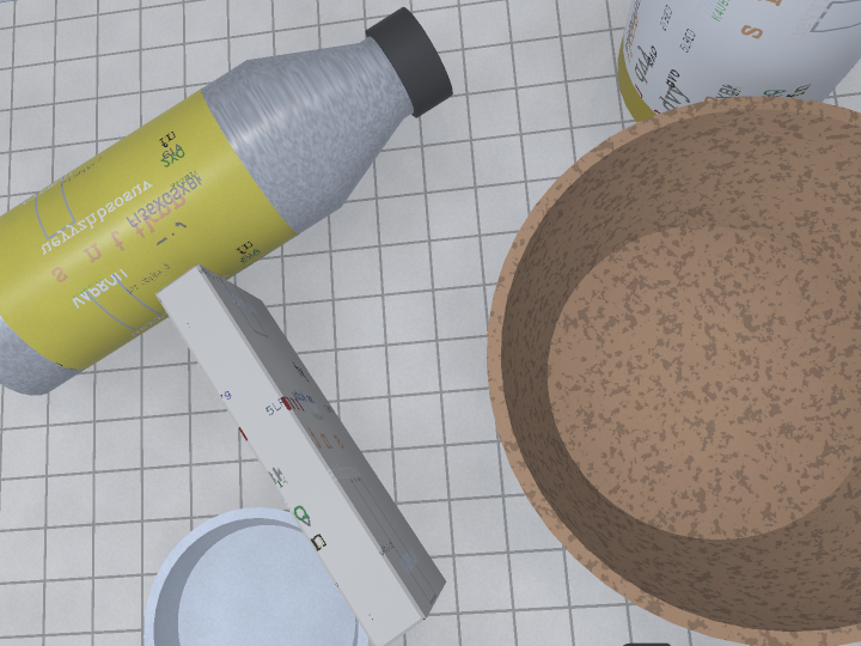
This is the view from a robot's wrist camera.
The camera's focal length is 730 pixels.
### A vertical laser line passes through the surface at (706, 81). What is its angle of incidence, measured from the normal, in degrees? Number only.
90

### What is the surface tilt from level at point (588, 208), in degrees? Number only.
77

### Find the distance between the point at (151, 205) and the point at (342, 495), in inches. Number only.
3.8

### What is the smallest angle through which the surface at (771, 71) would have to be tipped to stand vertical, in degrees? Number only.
0

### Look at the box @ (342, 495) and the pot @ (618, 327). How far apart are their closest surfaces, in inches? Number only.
1.4

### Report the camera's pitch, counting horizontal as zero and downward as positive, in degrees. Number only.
78

